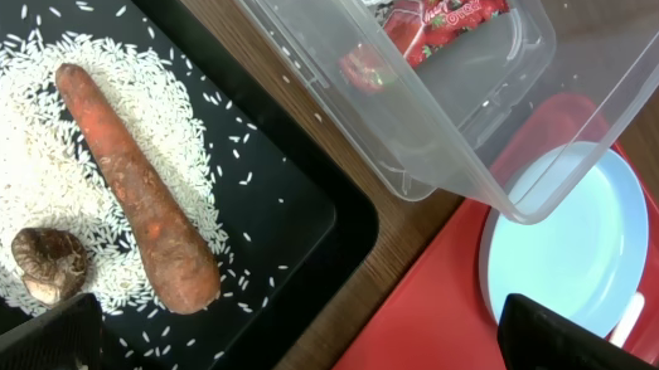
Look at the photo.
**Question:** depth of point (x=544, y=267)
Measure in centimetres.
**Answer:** Around 36.7 centimeters

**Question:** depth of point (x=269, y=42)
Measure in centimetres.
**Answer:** Around 24.9 centimeters

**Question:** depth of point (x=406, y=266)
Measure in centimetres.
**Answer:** Around 31.6 centimeters

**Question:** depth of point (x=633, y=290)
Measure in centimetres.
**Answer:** Around 39.3 centimeters

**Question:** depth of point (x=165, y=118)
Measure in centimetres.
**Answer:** Around 23.0 centimeters

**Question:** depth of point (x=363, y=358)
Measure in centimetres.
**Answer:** Around 30.9 centimeters

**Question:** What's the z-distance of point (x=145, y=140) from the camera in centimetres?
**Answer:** Around 22.7 centimeters

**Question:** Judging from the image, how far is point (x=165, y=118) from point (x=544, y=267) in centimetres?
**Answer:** Around 33.1 centimeters

